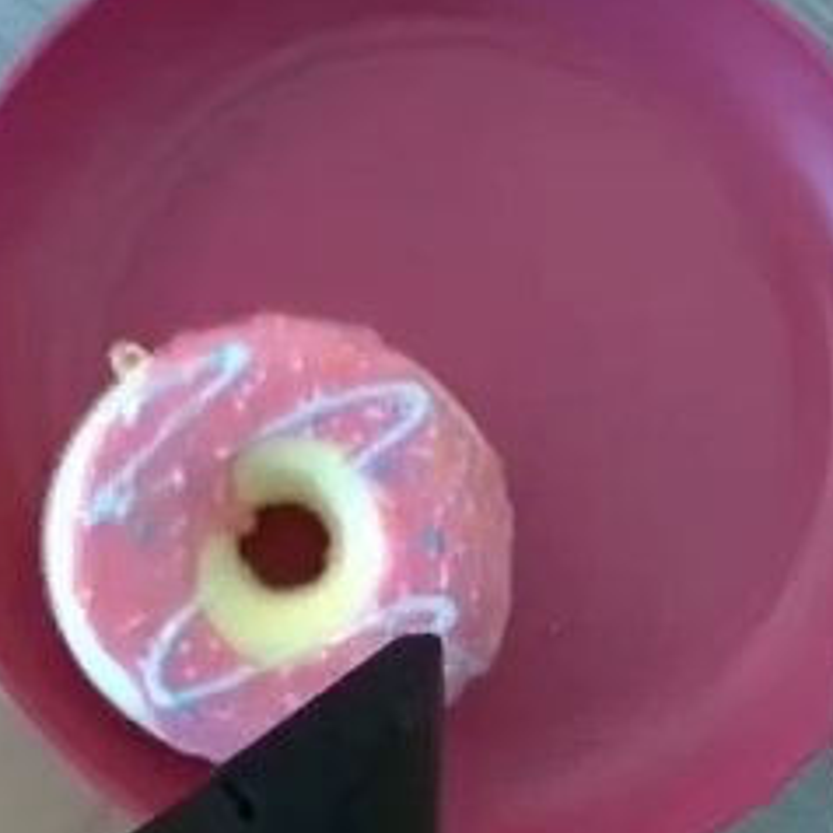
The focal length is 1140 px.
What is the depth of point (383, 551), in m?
0.18
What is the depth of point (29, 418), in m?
0.23
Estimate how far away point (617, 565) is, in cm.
24.9
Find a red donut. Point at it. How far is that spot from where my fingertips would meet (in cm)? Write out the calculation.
Where the fingertips would meet: at (661, 694), depth ≈ 11.0 cm
Red donut: at (278, 414), depth ≈ 17.7 cm
Forward = object depth - fingertip depth = 17.7 - 11.0 = 6.7 cm
Right of the fingertips ≈ -5.3 cm
Down from the fingertips ≈ -3.2 cm
Straight-line distance = sqrt(forward^2 + right^2 + down^2) = sqrt(6.7^2 + (-5.3)^2 + (-3.2)^2) = 9.1 cm
